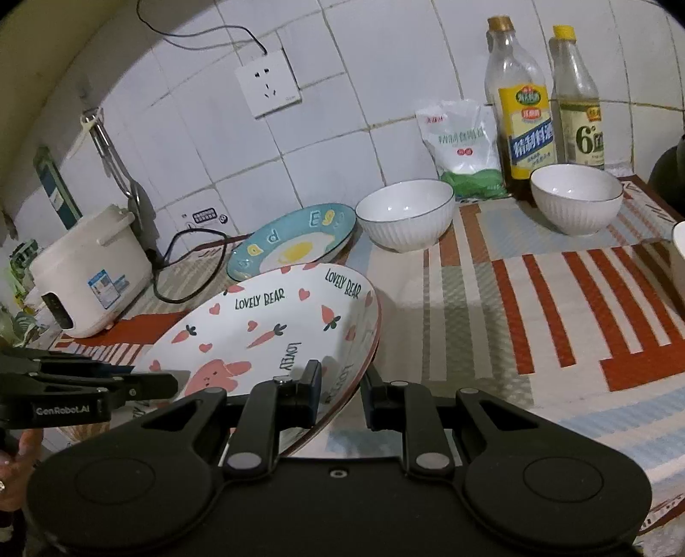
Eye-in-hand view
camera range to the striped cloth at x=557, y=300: 235 mm
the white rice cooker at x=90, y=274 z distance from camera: 469 mm
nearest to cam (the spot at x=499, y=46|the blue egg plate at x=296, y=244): the spot at x=499, y=46
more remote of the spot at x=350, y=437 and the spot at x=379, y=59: the spot at x=379, y=59
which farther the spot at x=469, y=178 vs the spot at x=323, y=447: the spot at x=469, y=178
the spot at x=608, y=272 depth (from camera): 229 mm
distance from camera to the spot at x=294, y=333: 210 mm
